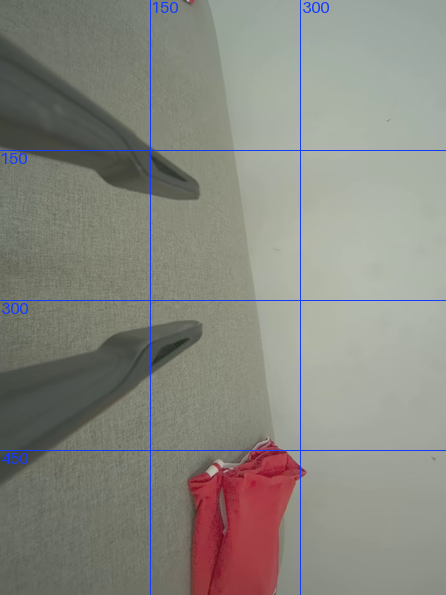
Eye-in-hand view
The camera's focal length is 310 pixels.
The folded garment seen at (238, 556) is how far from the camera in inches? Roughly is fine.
11 inches

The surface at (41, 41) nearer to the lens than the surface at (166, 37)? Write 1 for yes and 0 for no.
1

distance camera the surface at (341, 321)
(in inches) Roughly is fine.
22 inches

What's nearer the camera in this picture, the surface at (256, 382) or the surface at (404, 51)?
The surface at (256, 382)

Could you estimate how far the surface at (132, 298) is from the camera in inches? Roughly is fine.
10 inches

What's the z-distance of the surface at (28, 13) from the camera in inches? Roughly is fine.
8 inches

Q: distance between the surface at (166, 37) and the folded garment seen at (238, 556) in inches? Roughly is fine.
22 inches

